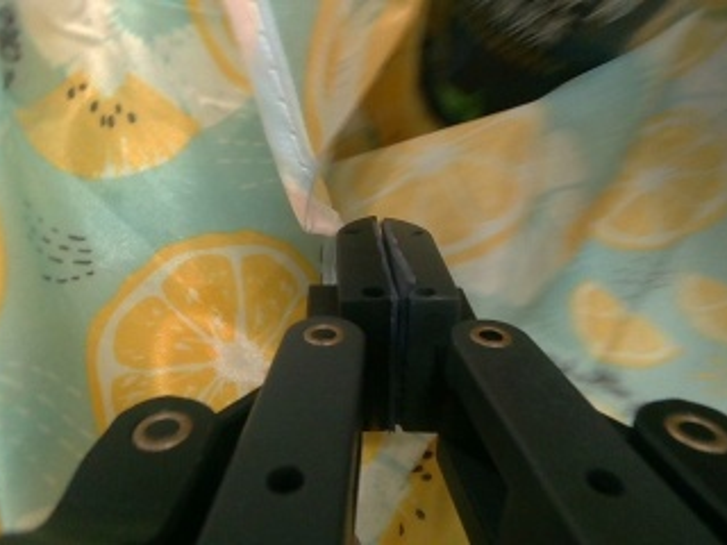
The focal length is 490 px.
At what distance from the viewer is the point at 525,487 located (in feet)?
0.178

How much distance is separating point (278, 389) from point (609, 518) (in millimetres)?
39

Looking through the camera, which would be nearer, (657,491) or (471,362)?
(657,491)

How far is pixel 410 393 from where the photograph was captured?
0.086 meters

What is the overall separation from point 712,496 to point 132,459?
62 millimetres

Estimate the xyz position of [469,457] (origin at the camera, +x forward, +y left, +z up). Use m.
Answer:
(0.077, -0.016, -0.029)

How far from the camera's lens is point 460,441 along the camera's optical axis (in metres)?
0.078

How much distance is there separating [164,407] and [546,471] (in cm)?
4.6

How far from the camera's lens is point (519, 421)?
60 mm

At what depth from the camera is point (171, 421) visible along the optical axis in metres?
0.061

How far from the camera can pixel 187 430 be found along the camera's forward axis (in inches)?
2.34

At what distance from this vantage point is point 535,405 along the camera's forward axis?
0.063 m

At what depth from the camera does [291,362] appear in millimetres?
69

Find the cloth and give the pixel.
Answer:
(205, 307)

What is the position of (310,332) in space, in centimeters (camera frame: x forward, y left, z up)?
(7.6, 0.8, -0.9)
